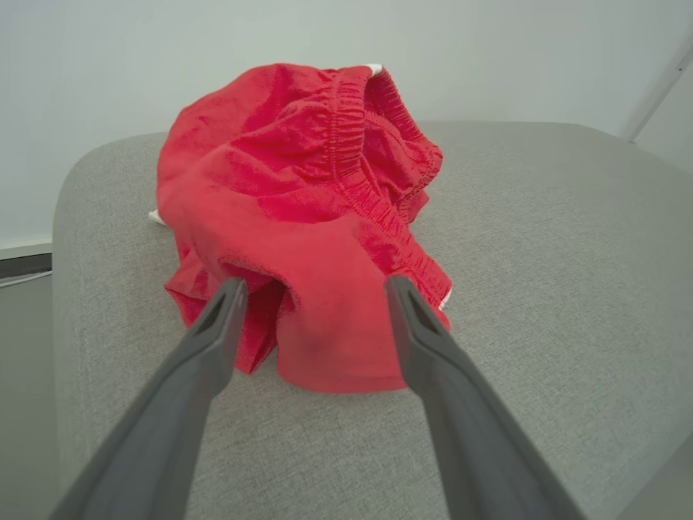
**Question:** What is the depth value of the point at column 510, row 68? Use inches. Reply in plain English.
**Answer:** In this image, the depth of the point at column 510, row 68 is roughly 27.1 inches.

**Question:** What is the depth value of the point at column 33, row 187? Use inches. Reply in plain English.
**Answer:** In this image, the depth of the point at column 33, row 187 is roughly 18.4 inches.

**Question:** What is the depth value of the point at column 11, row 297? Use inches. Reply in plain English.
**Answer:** In this image, the depth of the point at column 11, row 297 is roughly 17.6 inches.

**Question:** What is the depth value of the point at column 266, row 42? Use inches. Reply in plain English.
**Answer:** In this image, the depth of the point at column 266, row 42 is roughly 19.5 inches.

